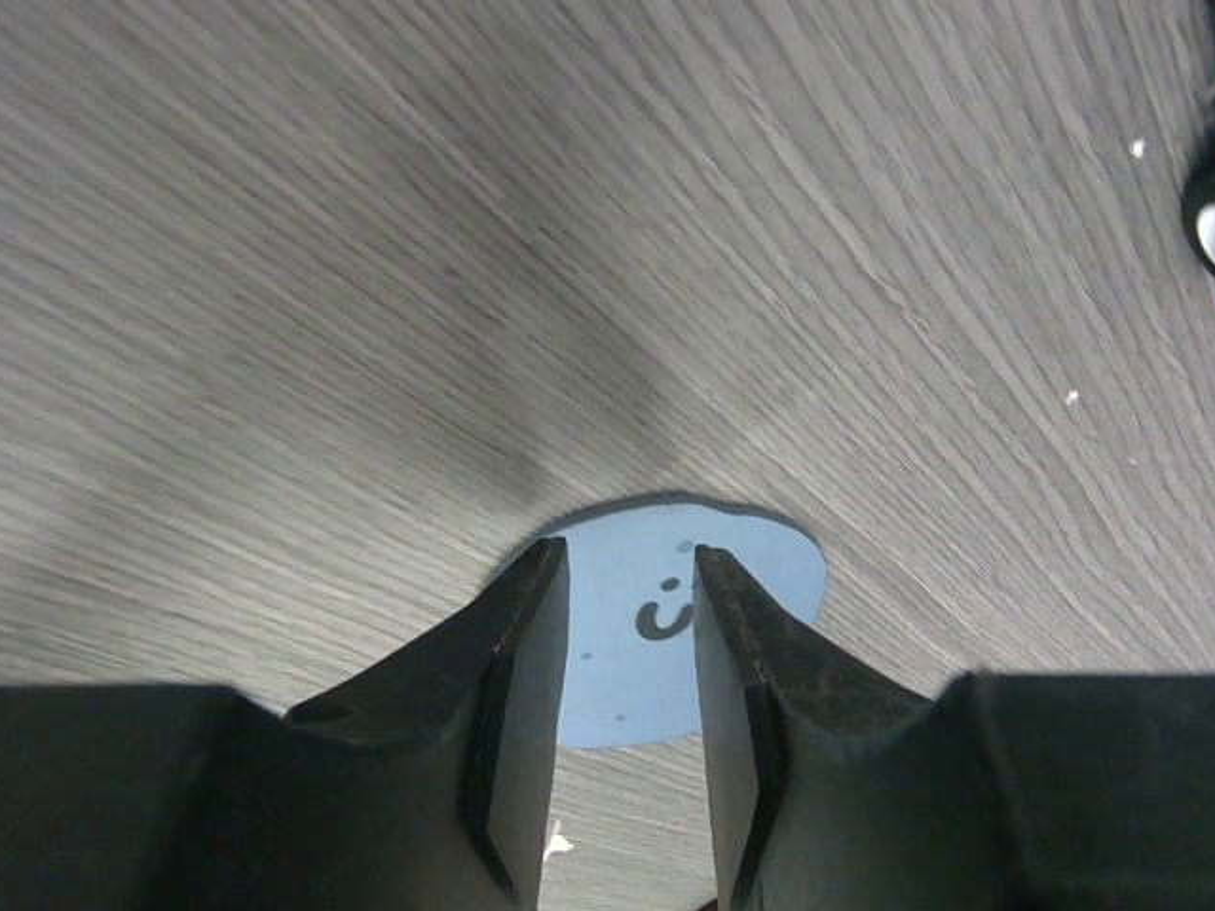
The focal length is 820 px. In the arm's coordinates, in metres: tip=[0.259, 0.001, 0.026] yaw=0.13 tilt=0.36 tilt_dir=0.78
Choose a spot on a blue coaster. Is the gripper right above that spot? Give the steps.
Blue coaster: at (633, 539)
Going straight down, the gripper lands at: (601, 503)
Offset right in the picture ~ 0.007 m
Offset up in the picture ~ -0.010 m
Picture right, in the arm's axes = (cos(yaw), sin(yaw)) = (cos(0.13), sin(0.13)) = (0.992, 0.130)
Picture up, in the arm's axes = (-sin(yaw), cos(yaw)) = (-0.130, 0.992)
Move = offset right * picture right + offset up * picture up = 0.007 * (0.992, 0.130) + (-0.010) * (-0.130, 0.992) = (0.008, -0.009) m
New position = tip + move = (0.259, 0.001) + (0.008, -0.009) = (0.267, -0.008) m
Length of the move = sqrt(0.008**2 + (-0.009)**2) = 0.012 m
Lined up (within 0.02 m)? 0.012 < 0.02, so yes
